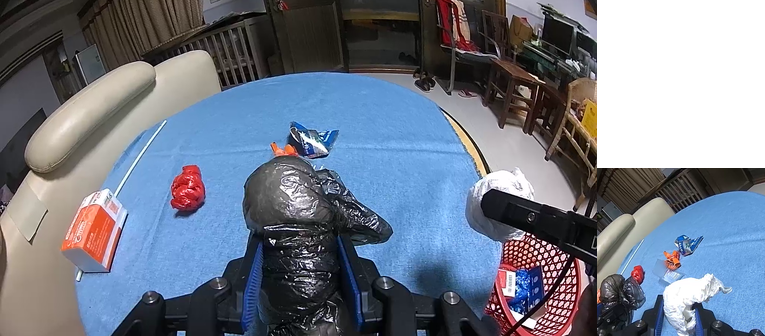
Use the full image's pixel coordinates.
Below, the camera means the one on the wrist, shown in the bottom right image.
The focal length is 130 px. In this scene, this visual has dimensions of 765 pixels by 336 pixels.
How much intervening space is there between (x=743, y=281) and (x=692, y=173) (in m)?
2.190

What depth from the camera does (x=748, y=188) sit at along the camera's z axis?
1.996 m

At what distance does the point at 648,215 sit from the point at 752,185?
218.8cm

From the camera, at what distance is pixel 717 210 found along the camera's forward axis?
1.653ft

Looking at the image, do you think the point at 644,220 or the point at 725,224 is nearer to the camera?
the point at 725,224

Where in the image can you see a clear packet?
(667, 272)

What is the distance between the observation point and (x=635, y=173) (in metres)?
2.762

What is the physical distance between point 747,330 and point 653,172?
10.801ft

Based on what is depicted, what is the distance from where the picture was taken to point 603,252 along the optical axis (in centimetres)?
72.7

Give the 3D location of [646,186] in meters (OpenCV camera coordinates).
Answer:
(-0.860, -1.718, 3.021)

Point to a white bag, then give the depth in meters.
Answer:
(687,301), 0.102 meters

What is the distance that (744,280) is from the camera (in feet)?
0.697

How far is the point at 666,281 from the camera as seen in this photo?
14.32 inches

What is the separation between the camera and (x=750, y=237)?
278 mm

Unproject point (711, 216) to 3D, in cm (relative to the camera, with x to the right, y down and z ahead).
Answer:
(12.2, -14.4, 49.7)

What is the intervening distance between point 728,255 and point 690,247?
0.132 m

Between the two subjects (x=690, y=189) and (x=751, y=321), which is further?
(x=690, y=189)

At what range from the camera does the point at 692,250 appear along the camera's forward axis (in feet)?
1.260
